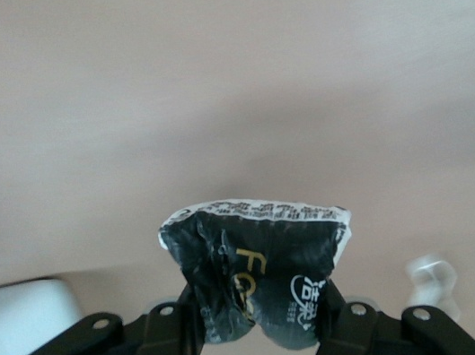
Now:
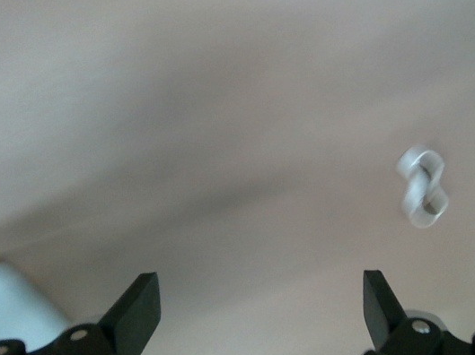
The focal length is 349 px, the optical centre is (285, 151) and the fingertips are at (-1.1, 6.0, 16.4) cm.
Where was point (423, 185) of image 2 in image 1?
[435, 292]
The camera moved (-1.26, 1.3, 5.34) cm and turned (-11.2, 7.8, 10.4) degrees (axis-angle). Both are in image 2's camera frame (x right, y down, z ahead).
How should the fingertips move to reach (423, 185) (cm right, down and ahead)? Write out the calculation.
Match in image 1: (435, 292)
Lens distortion: small
Without the rotation = (435, 292) rotated by (11.2, -7.8, -10.4) degrees = (391, 191)
Parallax in x = 391 - 423 = -32 px
Pixels from centre = 391 - 285 = 106 px
Depth = (focal length * move right - pixels from centre * move ahead) / parallax = (349 * (-1.26) - 106 * 5.34) / (-32) = (-439.74 - 566.04) / (-32) = -1005.78 / (-32) = 31.4 cm
Right of the camera = (x - centre x) * depth / focal length = (423 - 285) * 31.4 / 349 = 12.4 cm
Down from the camera = (y - centre y) * depth / focal length = (185 - 151) * 31.4 / 349 = 3.1 cm
Offset = (right, down, depth) - fingertips = (12.4, 3.1, 31.4) - (-1.1, 6.0, 16.4) = (13.5, -2.9, 15.0) cm
Would closing now pinch that exact spot? no
